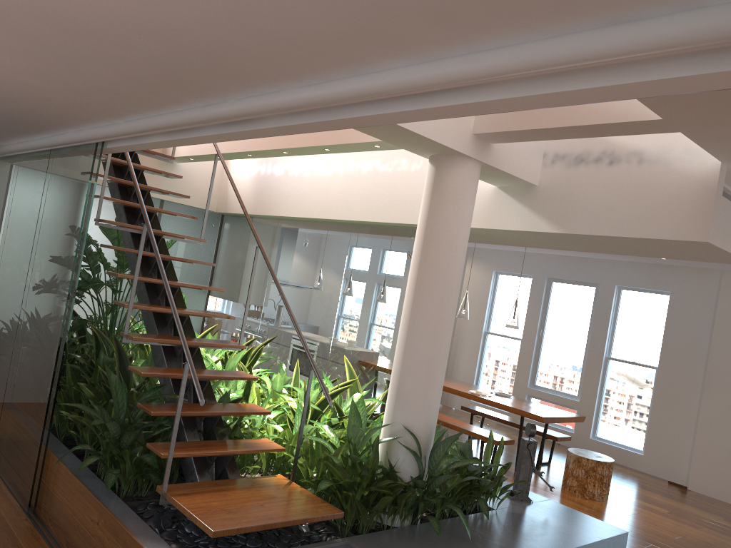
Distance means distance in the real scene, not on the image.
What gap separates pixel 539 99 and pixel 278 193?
16.6ft

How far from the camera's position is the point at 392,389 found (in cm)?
383

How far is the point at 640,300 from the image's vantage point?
8.53 metres

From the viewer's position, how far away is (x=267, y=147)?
5.37 meters

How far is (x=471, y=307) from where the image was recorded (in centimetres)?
1042

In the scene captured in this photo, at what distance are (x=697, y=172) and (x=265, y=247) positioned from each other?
441 centimetres

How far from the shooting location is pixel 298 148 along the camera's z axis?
5.08 meters

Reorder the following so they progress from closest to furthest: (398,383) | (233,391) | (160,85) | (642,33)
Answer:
(642,33) → (160,85) → (398,383) → (233,391)

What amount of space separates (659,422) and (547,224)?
5116 millimetres

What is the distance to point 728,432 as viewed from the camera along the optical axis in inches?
288

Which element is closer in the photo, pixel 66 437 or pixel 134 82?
pixel 134 82

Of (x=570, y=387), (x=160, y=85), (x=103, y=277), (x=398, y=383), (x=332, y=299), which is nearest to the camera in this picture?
(x=160, y=85)

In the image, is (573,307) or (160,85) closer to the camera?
(160,85)

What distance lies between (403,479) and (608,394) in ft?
19.0

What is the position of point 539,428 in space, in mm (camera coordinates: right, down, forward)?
(2108, 1874, 7678)

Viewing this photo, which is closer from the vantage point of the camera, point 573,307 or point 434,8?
point 434,8

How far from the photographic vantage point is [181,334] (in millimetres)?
3202

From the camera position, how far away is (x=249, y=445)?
364 cm

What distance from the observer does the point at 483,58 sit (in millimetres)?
1570

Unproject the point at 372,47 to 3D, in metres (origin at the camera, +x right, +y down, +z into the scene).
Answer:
(0.02, -0.62, 1.72)

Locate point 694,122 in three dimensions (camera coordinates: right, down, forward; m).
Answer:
(1.50, -0.69, 2.89)

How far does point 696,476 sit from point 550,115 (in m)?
6.03
